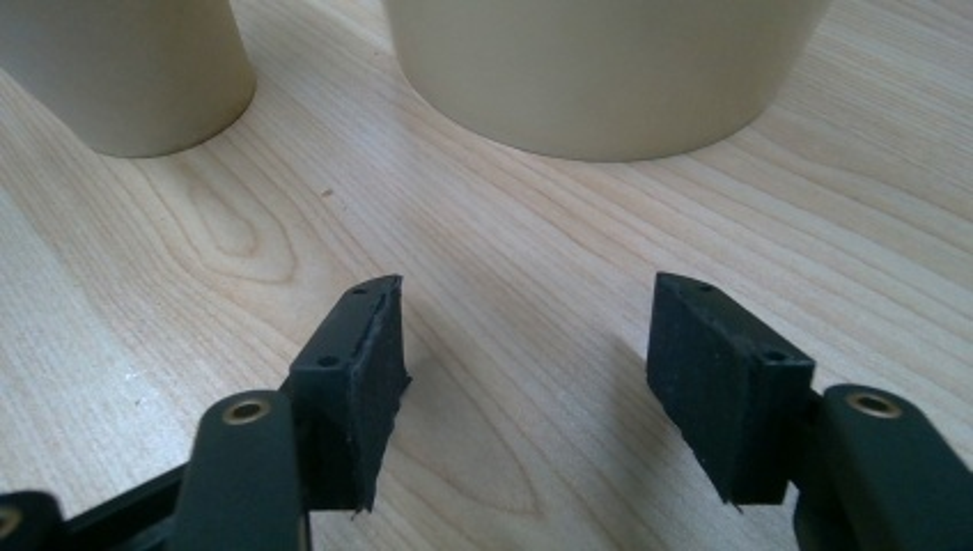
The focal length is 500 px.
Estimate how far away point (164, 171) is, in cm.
13.8
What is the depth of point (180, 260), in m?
0.123
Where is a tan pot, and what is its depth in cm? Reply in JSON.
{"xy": [134, 65], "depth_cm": 11.9}
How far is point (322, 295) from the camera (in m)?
0.118
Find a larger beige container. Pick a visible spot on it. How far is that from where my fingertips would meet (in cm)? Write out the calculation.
Where the fingertips would meet: at (525, 304), depth ~ 11.2 cm
Larger beige container: at (581, 79), depth ~ 11.9 cm
Ahead = object depth - fingertip depth = 11.9 - 11.2 = 0.7 cm
Right of the fingertips ~ 1.4 cm
Down from the fingertips ~ -5.3 cm
Distance = sqrt(ahead**2 + right**2 + down**2) = sqrt(0.7**2 + 1.4**2 + (-5.3)**2) = 5.5 cm
